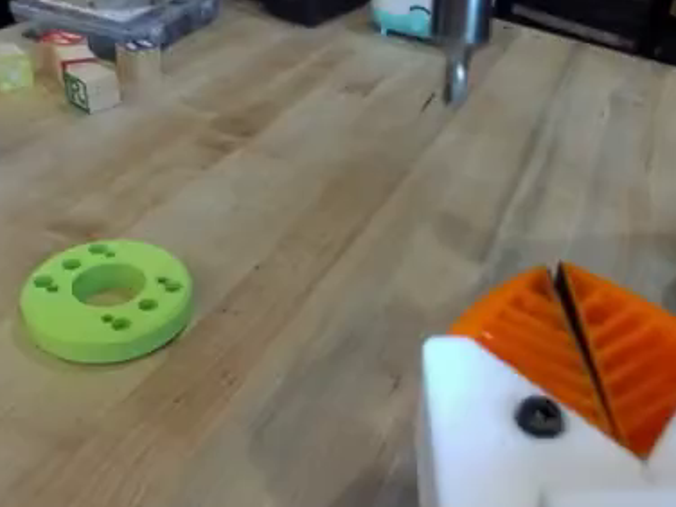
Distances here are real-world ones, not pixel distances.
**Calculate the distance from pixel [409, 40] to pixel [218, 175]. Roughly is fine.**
approx. 0.40 m

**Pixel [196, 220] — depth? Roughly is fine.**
approx. 0.47 m

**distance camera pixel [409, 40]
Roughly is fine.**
approx. 0.81 m

